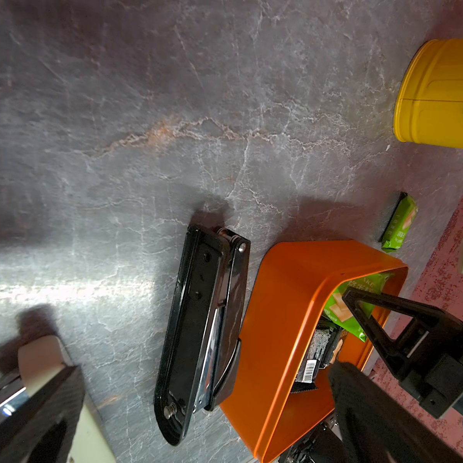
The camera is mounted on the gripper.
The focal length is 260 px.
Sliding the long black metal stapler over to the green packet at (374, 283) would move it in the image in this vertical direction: up.
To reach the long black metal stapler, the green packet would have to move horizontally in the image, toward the left.
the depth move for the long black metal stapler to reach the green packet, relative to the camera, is farther
